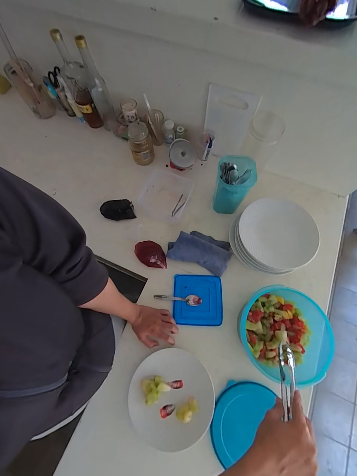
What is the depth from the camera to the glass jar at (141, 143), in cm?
70.0
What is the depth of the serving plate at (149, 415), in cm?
48.9
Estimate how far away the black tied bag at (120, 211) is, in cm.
66.3
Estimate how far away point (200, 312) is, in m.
0.572
